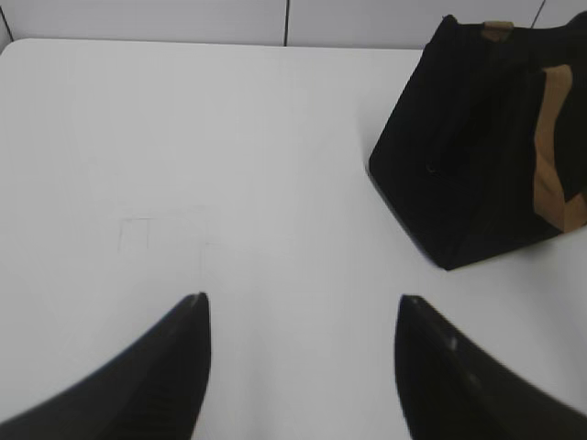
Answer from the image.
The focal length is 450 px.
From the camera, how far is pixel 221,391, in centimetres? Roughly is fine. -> 35 cm
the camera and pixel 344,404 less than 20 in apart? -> Yes
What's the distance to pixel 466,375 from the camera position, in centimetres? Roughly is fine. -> 8 cm
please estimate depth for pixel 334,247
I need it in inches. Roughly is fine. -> 18 in
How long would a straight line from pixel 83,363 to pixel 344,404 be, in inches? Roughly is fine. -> 8 in
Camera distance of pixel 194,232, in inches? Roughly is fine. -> 18 in
